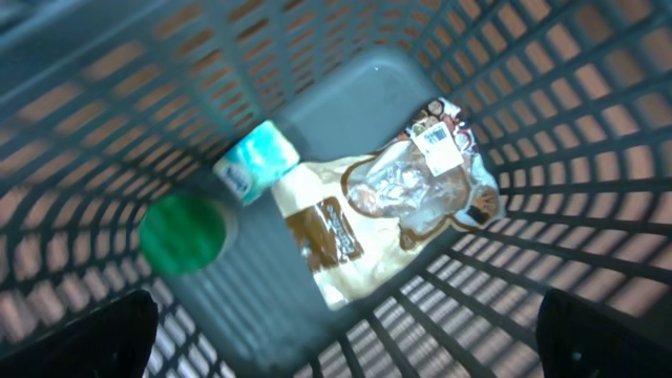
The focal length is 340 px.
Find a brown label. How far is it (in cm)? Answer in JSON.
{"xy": [330, 247], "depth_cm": 35.7}
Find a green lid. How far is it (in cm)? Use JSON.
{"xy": [183, 232], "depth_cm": 27.6}
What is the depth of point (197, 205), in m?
0.284
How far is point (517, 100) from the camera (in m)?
0.303
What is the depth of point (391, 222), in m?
0.357
